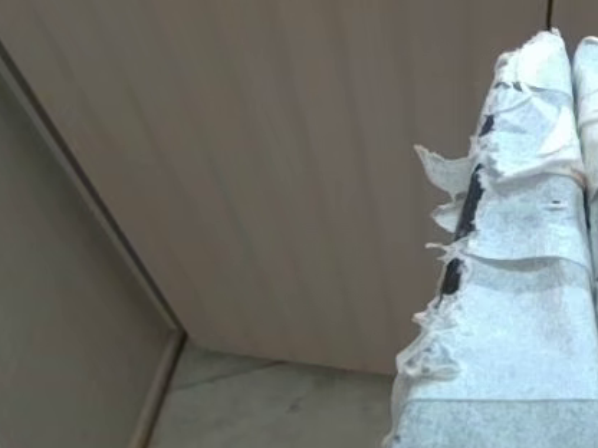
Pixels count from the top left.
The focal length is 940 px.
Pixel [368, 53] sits sixty-six centimetres from the camera.
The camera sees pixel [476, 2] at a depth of fifty-eight centimetres.
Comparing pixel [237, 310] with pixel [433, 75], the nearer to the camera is pixel [433, 75].
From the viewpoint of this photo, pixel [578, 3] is fifty-six centimetres away.
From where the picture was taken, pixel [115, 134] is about eighty-five centimetres away.
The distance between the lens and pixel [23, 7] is seventy-two centimetres.
